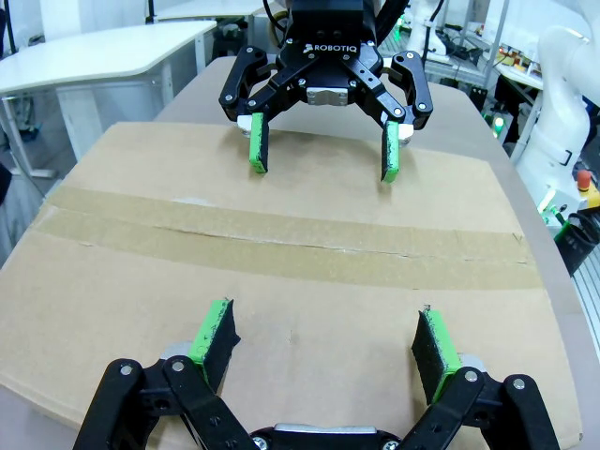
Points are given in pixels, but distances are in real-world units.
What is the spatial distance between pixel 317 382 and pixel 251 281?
0.201 feet

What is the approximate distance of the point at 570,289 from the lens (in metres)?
0.301

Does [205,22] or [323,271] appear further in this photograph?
[205,22]

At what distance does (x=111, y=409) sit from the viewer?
74mm

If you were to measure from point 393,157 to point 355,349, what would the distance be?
0.426 feet

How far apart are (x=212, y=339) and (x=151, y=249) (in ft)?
0.298

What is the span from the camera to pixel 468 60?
1512mm

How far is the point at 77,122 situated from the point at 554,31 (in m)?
1.925

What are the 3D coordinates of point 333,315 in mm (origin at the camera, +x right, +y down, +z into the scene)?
(16, 41, 158)

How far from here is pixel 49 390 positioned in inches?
4.51

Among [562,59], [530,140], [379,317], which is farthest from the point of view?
[530,140]

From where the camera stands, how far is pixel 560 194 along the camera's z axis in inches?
20.87

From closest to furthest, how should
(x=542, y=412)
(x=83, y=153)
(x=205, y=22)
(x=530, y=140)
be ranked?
(x=542, y=412) → (x=530, y=140) → (x=205, y=22) → (x=83, y=153)

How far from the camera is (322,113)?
52.6 cm

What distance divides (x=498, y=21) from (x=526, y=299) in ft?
5.723

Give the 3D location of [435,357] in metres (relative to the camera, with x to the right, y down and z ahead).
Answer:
(0.049, 0.046, 0.110)

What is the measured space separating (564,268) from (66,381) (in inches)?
18.76

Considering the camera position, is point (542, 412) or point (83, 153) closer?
point (542, 412)

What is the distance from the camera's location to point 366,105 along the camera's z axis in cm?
24.1

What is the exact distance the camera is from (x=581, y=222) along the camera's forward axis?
0.484m

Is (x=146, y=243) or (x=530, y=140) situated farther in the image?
(x=530, y=140)

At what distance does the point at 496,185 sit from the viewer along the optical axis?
0.799 ft

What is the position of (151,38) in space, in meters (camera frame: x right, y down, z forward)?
(-0.484, -0.623, 0.914)
